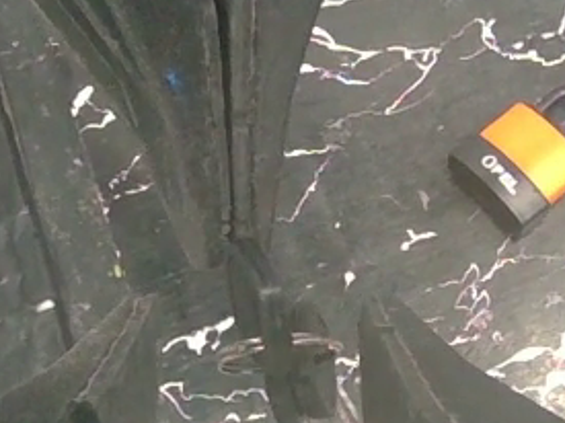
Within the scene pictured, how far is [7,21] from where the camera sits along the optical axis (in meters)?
0.48

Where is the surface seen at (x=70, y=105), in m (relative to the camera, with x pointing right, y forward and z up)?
(-0.109, 0.455, 0.054)

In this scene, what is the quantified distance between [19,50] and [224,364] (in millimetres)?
207

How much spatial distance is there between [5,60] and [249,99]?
1.206ft

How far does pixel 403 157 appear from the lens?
41.2 centimetres

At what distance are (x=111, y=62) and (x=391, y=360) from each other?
83 mm

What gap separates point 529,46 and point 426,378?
34.2 centimetres

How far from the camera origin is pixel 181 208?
6.15 inches

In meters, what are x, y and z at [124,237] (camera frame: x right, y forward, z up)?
(-0.076, 0.426, -0.012)

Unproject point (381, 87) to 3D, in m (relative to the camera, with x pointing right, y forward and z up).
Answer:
(0.047, 0.424, 0.059)

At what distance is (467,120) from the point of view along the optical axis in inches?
16.21

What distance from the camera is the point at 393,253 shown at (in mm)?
398

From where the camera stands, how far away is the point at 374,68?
428 millimetres

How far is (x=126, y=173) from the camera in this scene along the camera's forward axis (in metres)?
0.44

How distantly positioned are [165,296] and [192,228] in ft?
0.85

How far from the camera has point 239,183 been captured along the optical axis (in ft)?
0.50

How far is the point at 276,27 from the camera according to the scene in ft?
0.44

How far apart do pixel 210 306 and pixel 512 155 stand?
0.15m
